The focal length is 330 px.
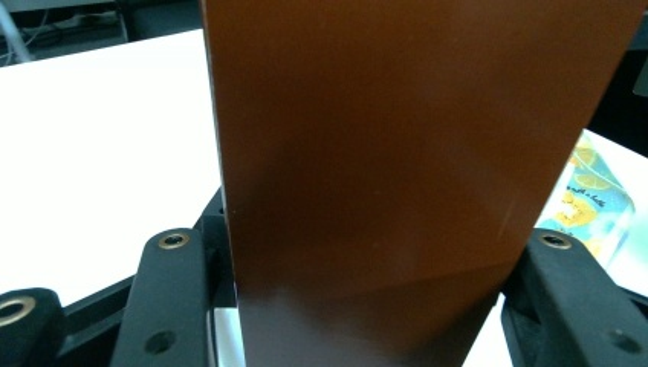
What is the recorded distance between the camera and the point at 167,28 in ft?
3.028

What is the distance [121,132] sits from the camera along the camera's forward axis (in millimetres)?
295

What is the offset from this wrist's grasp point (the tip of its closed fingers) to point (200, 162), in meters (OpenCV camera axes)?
(-0.114, -0.020, 0.169)

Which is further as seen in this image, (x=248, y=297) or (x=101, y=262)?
(x=101, y=262)

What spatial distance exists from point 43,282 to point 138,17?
99.0 cm

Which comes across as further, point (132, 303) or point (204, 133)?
point (204, 133)

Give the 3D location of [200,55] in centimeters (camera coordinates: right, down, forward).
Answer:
(-15.5, -16.1, 41.6)

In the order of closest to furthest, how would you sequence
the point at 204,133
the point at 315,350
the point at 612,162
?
the point at 315,350
the point at 204,133
the point at 612,162

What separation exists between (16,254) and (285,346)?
0.726 ft

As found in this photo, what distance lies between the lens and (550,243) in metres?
0.074

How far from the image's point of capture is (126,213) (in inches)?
9.23

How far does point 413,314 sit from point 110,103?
356mm

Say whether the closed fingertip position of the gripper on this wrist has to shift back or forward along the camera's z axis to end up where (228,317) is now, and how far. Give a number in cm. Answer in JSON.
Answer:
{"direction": "forward", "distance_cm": 7.9}

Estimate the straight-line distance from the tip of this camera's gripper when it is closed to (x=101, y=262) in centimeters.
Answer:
18.3

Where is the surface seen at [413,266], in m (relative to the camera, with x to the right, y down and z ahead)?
(0.018, 0.017, 0.068)

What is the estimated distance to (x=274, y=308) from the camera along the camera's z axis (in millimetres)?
73

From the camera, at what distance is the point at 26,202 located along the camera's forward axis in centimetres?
23.3

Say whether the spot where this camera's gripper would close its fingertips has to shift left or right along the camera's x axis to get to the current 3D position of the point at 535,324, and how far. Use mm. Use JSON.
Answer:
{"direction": "right", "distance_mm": 35}

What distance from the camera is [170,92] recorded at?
1.145ft

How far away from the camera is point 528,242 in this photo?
73 mm

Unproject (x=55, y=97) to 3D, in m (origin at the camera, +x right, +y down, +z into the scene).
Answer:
(-0.265, -0.086, 0.324)

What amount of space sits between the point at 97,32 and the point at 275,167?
6.829 feet

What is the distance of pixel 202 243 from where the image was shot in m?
0.075

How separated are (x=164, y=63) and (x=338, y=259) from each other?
0.415m

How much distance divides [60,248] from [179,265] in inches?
7.96

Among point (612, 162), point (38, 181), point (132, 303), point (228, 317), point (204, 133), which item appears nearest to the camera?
point (132, 303)

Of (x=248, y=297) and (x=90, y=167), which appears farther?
(x=90, y=167)
